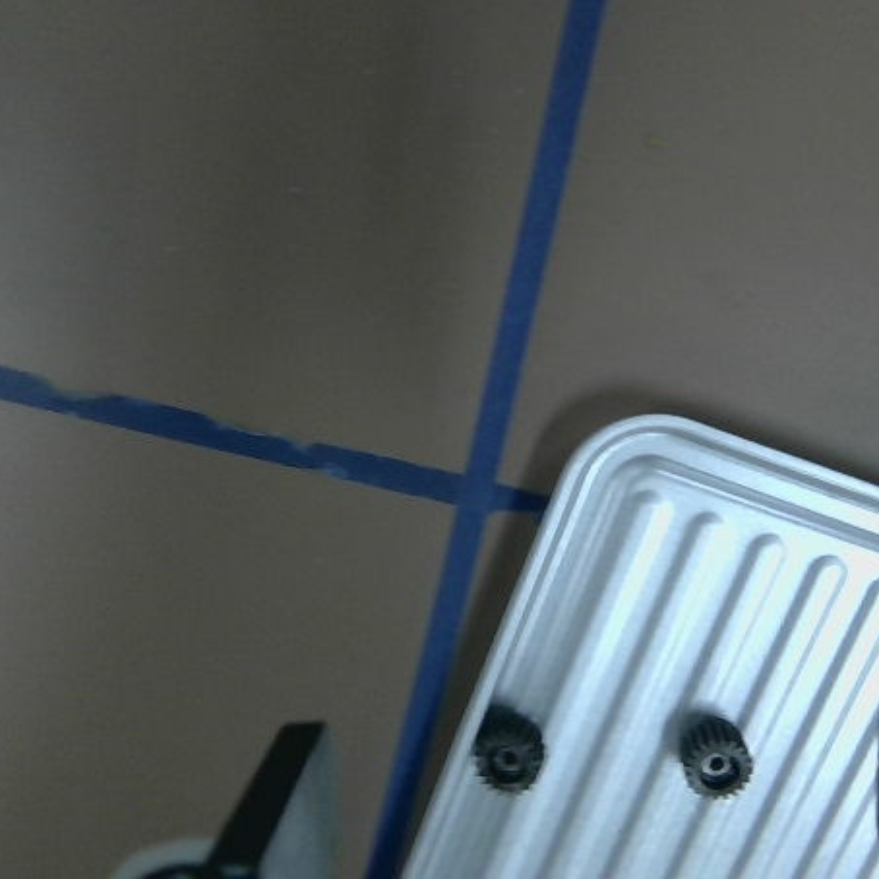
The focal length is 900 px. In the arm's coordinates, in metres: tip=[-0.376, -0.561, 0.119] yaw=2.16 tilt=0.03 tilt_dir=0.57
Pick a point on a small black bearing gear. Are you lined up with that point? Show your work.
Small black bearing gear: at (510, 752)
Spot straight below the gripper: (572, 551)
Offset right in the image ≈ -0.020 m
Offset up in the image ≈ -0.065 m
Image right, in the arm's axes = (cos(yaw), sin(yaw)) = (cos(2.16), sin(2.16)) = (-0.556, 0.831)
Image up, in the arm's axes = (-sin(yaw), cos(yaw)) = (-0.831, -0.556)
Move = offset right × image right + offset up × image up = -0.020 × (-0.556, 0.831) + (-0.065) × (-0.831, -0.556) = (0.065, 0.020) m
Goal = tip + move = (-0.376, -0.561) + (0.065, 0.020) = (-0.311, -0.541) m
Length of the move = √(0.065² + 0.020²) = 0.068 m
Lined up (within 0.02 m)? 0.068 ≥ 0.02, so no
